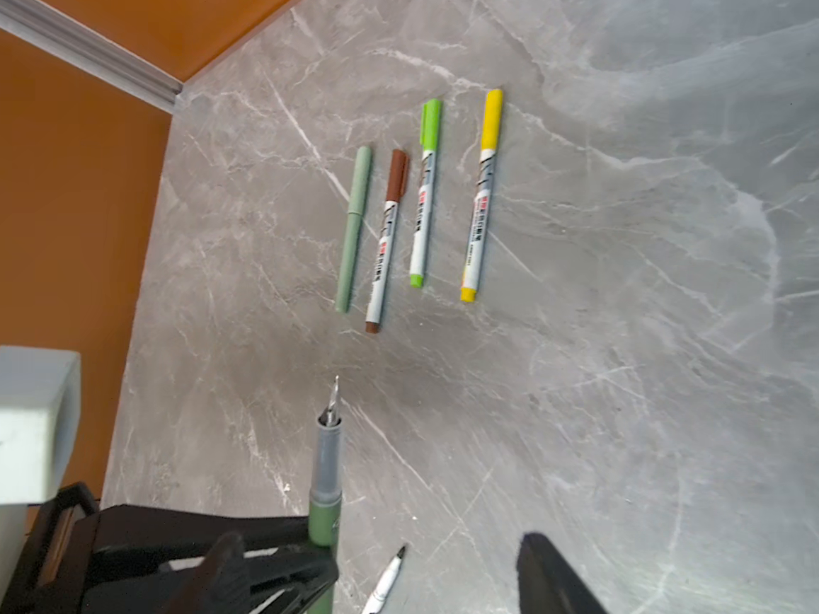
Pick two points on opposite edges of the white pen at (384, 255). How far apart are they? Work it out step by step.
Real size ≈ 14.1 cm
Endpoints: (372, 332), (401, 150)
Size in the image = √((401 - 372)² + (332 - 150)²) = 184 px
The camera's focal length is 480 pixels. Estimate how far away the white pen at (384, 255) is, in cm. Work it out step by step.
Depth = focal length · real size / size in the image = 480 · 14.1 / 184 = 36.8 cm
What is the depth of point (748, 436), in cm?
21.2
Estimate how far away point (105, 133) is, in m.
0.739
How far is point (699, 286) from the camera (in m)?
0.237
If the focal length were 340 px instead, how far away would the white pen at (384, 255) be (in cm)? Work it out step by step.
Depth = focal length · real size / size in the image = 340 · 14.1 / 184 = 26.1 cm
